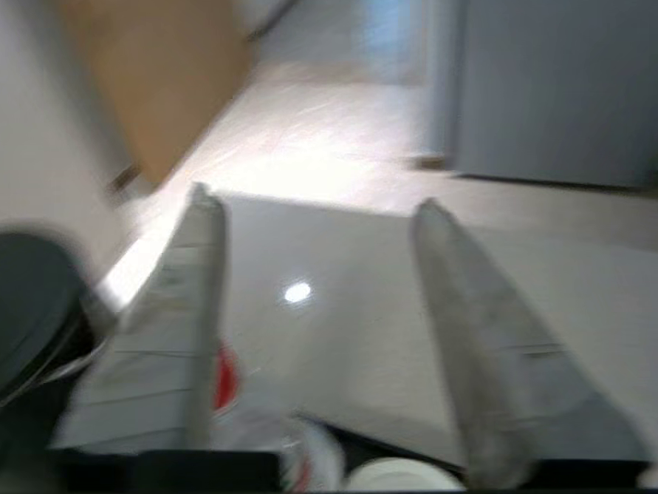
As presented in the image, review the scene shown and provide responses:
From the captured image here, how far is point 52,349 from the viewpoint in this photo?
23.0 centimetres

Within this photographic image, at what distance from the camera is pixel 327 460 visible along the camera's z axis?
395mm

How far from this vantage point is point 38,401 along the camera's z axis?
21.9cm

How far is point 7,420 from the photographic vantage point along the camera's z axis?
0.21m

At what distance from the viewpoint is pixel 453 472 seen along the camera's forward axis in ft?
1.29

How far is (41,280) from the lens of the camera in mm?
259

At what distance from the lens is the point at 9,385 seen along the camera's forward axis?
0.21 metres

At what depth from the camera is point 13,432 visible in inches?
8.29
